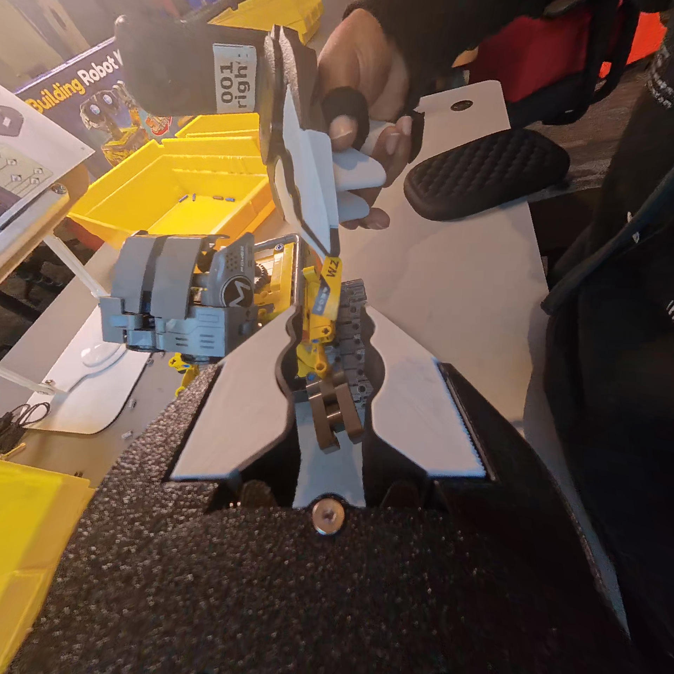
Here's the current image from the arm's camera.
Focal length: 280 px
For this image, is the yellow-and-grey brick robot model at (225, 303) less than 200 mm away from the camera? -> yes
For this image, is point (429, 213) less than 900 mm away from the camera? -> yes
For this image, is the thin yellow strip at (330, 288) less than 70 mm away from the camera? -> no
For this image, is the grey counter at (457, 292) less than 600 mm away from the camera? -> yes
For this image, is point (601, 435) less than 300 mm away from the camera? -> yes
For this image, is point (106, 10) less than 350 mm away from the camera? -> no
